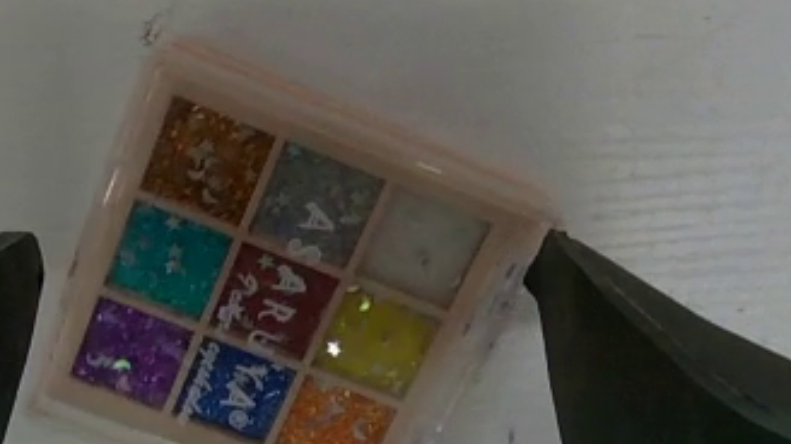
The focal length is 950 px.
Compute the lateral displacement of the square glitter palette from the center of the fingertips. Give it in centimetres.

right: 0.1cm

